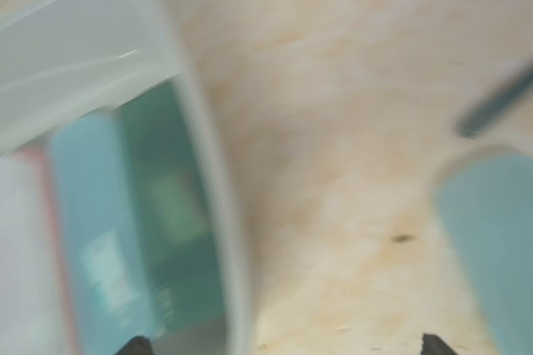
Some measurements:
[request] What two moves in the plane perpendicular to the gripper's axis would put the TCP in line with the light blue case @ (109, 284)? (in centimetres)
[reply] Left: 15.3 centimetres and down: 10.9 centimetres
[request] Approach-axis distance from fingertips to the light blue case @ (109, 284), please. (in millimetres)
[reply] About 123 millimetres
